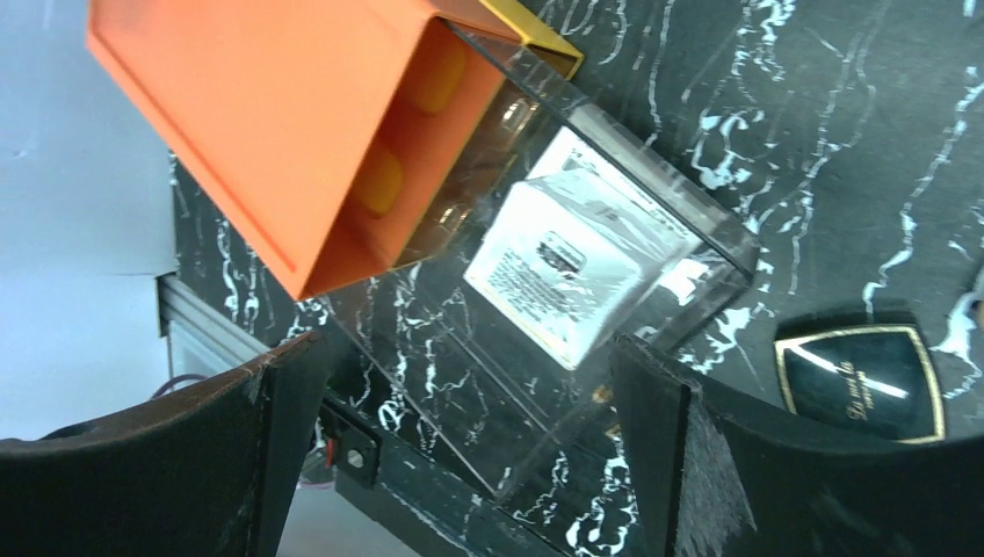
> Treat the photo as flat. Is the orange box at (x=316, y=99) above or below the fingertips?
The orange box at (x=316, y=99) appears above the fingertips in the photo.
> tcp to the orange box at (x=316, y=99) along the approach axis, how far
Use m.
About 0.127 m.
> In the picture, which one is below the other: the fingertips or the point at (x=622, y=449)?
In the picture, the point at (x=622, y=449) is below the fingertips.
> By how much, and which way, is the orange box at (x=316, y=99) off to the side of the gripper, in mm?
I'd say 70 mm left.
